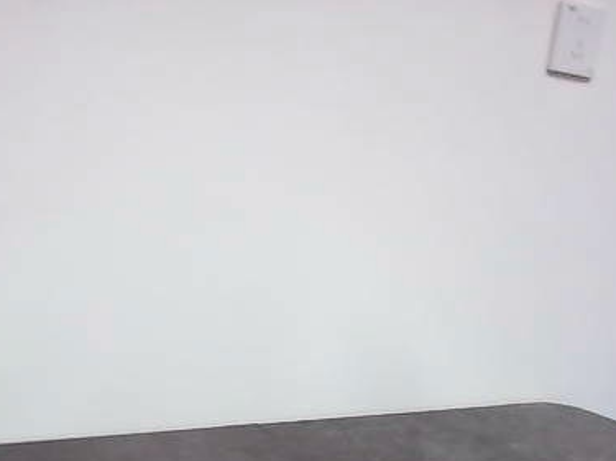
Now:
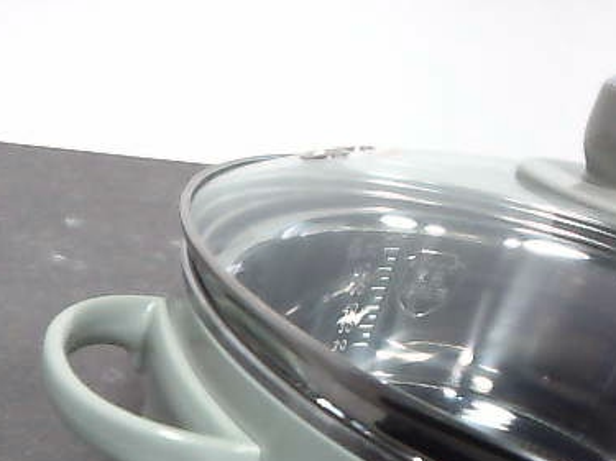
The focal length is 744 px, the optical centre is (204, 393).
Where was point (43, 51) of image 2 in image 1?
out of view
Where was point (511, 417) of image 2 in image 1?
out of view
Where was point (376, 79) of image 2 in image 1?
[196, 346]
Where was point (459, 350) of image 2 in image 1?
out of view
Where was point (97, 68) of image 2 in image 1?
out of view
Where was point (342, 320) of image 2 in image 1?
out of view
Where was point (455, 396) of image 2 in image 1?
out of view
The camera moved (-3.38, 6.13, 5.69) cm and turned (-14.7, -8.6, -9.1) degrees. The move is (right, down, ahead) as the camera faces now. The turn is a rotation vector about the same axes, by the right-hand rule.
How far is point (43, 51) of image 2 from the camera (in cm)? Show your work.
Same point in image 1: out of view, so can't triangulate
Depth by eye: about 70.5 cm
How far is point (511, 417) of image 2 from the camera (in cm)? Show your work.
Same point in image 1: out of view, so can't triangulate
Depth by eye: about 31.9 cm
